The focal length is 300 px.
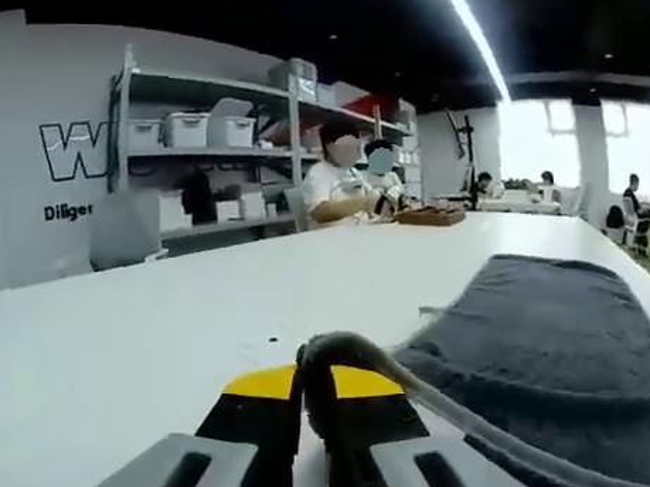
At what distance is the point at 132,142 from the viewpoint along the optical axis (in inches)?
63.46

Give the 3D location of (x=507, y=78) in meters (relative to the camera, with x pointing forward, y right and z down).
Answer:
(3.906, 3.221, -2.806)

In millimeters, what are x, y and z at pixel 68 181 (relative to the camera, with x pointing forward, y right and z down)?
(1610, -1926, -453)

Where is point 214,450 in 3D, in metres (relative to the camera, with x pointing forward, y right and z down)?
(0.053, -0.024, 0.048)

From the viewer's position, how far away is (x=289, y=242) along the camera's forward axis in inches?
38.46

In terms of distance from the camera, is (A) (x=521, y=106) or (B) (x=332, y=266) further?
(A) (x=521, y=106)

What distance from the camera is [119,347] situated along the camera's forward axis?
28.6 centimetres

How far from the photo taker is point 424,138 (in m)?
5.64

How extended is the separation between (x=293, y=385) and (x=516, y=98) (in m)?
6.57

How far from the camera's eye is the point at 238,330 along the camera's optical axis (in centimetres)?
35.7

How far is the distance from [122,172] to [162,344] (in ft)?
5.35

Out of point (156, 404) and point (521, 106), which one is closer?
point (156, 404)

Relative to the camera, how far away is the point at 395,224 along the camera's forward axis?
4.428 ft

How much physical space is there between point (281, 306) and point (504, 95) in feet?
18.85

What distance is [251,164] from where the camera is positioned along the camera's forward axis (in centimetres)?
296.8

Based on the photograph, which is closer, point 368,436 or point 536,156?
point 368,436

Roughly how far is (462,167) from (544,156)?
1.78m

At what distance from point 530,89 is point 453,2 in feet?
12.62

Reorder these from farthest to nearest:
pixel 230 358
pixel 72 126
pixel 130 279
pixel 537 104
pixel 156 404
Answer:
pixel 537 104 > pixel 72 126 > pixel 130 279 > pixel 230 358 > pixel 156 404

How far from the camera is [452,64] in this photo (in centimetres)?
358.4

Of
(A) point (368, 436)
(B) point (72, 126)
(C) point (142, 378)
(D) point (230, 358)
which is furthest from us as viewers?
(B) point (72, 126)

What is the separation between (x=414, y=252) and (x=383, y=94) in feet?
15.69

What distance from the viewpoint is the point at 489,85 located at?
4238 mm
